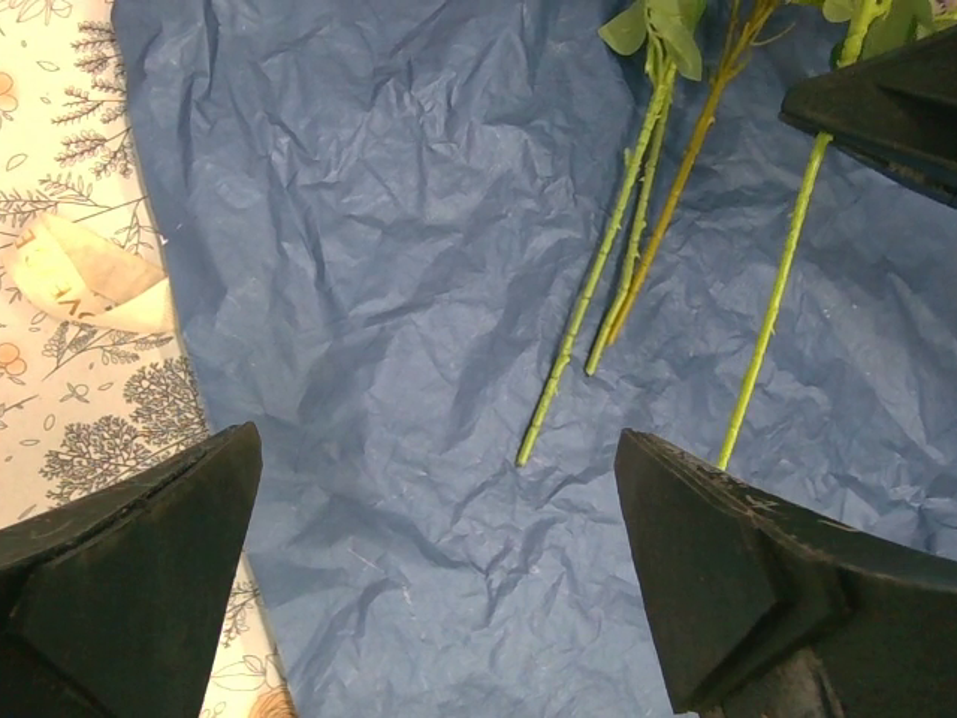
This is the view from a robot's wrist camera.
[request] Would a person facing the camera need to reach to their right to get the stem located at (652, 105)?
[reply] No
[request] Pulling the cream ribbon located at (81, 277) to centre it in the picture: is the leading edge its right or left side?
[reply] Right
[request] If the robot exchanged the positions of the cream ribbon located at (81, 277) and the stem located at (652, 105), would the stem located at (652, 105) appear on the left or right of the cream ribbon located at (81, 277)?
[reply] Left
